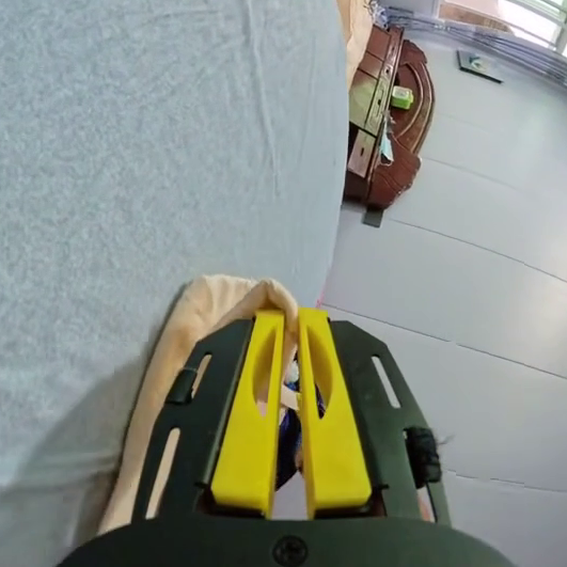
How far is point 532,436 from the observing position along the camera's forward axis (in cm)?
122.3

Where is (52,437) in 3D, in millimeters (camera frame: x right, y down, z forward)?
(-190, 119, 180)

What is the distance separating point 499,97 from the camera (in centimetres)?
230.7

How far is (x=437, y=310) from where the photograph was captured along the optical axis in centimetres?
162.1

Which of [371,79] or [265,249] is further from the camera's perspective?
[371,79]

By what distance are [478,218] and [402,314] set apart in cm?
96.2

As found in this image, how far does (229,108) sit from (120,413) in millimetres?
352

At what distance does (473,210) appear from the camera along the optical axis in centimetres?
185.9

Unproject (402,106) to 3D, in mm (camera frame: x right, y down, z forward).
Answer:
(970, -1504, 2181)

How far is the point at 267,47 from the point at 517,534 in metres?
2.27

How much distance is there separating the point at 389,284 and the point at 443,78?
2.50 metres

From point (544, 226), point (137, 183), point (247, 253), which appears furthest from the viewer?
point (544, 226)

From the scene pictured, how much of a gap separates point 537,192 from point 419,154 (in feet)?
3.44

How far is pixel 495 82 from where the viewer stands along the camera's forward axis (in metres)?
2.41

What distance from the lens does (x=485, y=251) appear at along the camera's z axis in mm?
1730

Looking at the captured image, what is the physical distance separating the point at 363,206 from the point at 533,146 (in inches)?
74.94

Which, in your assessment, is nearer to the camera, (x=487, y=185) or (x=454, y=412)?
(x=454, y=412)

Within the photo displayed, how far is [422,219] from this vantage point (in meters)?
1.87

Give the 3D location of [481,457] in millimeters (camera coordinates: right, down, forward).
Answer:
(1090, 924, 1246)

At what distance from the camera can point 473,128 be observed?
7.072ft

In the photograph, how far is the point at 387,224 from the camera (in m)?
1.88

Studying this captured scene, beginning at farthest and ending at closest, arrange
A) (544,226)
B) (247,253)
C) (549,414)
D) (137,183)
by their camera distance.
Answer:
(544,226)
(549,414)
(247,253)
(137,183)

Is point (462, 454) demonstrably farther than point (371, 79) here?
No
